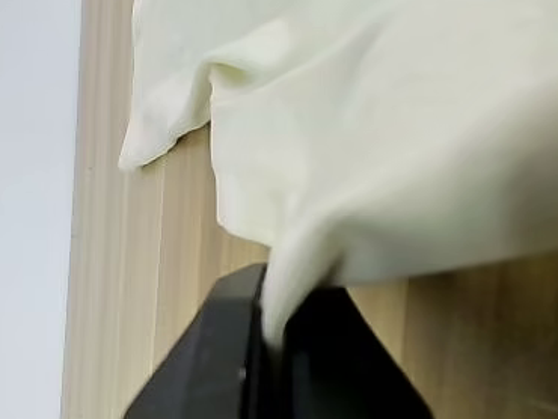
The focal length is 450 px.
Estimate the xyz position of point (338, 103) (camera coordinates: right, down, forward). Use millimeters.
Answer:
(16, -28, 121)

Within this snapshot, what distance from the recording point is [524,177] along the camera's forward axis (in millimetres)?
82

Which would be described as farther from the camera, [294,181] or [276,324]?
[294,181]

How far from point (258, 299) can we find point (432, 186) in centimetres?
4.2

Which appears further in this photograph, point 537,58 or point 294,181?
point 294,181

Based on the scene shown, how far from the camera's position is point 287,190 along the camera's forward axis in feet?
0.46

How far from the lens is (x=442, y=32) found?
0.10 metres

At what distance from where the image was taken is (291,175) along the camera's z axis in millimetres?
137

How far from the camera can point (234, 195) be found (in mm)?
161

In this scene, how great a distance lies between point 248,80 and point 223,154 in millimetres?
27

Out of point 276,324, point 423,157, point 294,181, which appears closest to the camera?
point 276,324

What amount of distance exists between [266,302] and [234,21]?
0.14 m

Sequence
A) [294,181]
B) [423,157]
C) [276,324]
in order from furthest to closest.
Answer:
[294,181] > [423,157] > [276,324]

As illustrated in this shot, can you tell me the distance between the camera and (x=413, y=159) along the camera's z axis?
3.73 inches

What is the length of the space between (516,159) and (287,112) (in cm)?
7.1

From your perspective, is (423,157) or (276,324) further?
(423,157)

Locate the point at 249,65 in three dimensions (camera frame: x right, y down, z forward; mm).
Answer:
(-10, -51, 162)

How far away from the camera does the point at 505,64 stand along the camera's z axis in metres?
0.09

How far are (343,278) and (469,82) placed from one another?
4.7 centimetres

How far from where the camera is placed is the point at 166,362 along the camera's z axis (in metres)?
0.06

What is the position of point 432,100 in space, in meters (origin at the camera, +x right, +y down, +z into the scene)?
(0.033, -0.023, 0.099)

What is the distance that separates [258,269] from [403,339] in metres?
0.05

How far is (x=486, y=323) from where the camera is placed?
93 mm
